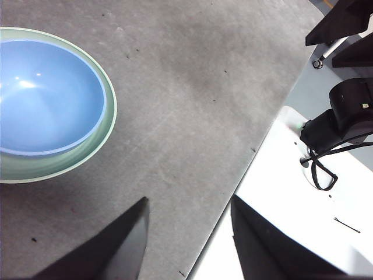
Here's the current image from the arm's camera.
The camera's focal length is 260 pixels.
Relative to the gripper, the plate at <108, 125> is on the left.
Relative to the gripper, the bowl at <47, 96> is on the left.
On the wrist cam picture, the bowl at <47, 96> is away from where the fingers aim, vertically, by 1 centimeter up.
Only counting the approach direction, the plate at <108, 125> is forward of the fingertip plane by 18 centimeters.
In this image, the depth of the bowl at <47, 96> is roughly 32 centimeters.
